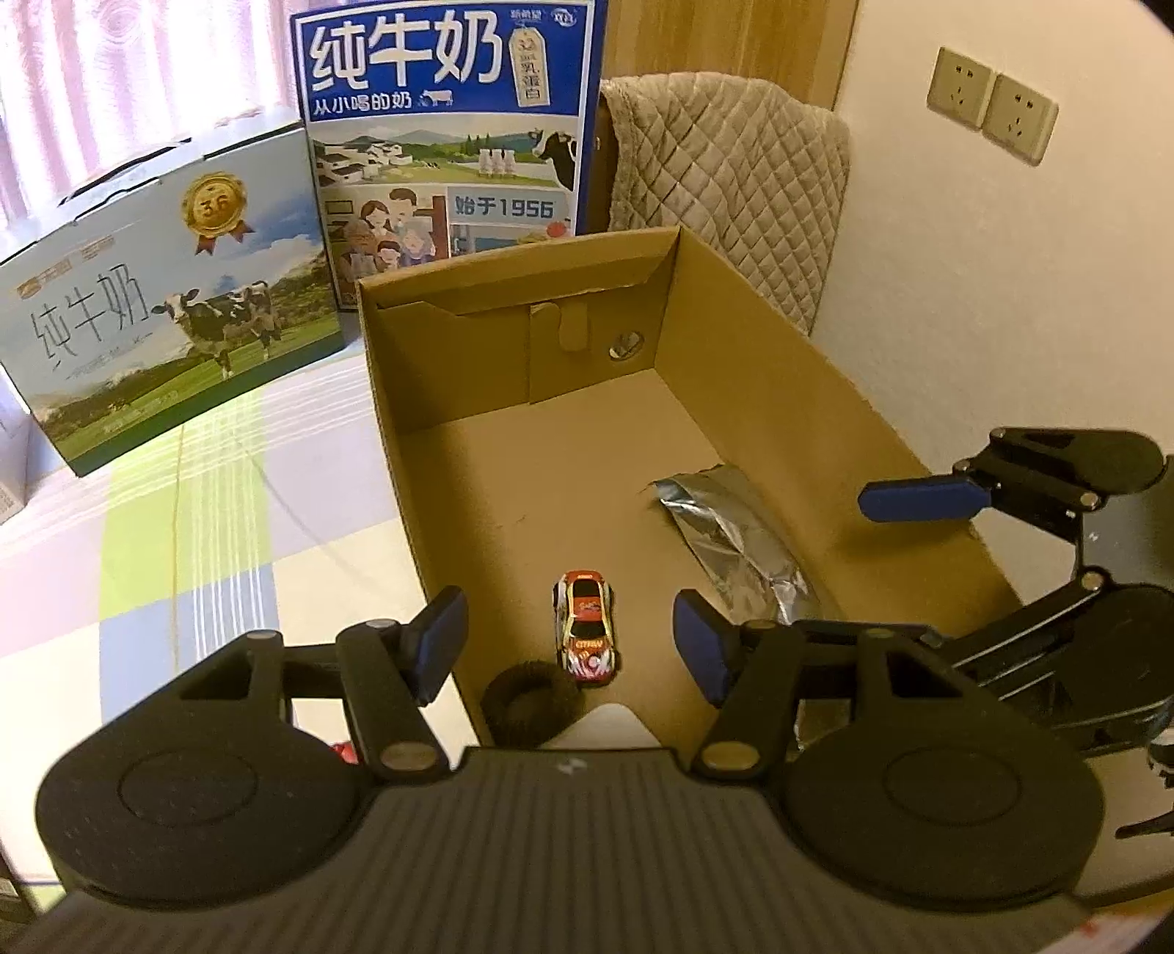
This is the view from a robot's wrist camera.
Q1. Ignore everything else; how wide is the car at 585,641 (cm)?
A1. About 2.9 cm across.

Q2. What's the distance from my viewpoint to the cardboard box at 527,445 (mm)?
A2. That's 374 mm.

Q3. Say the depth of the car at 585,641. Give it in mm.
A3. Looks like 270 mm.

